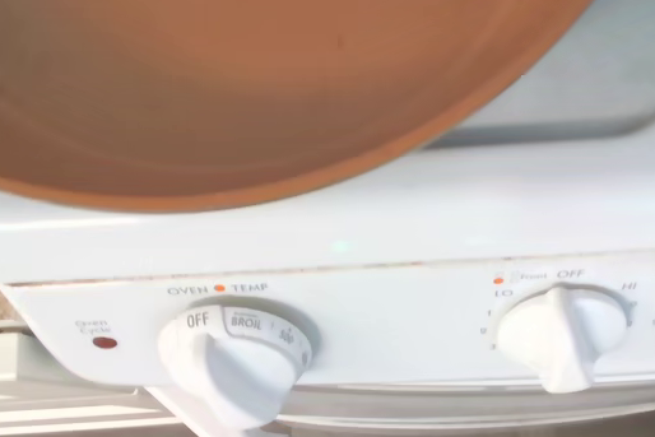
### Is the oven knob at pixel <235, 357> wider than 8.3 centimetres across? Yes or no?
No

### Without touching the camera, which way should the burner knob at pixel <561, 338> be moved sideways so that it's centred horizontally in the frame?
left

### Relative to the burner knob at pixel <561, 338>, where is the oven knob at pixel <235, 357> along the camera's left/right, up/down and forward/back axes? [cm] Positive means right and down and forward.
-12.2, 0.8, 0.8

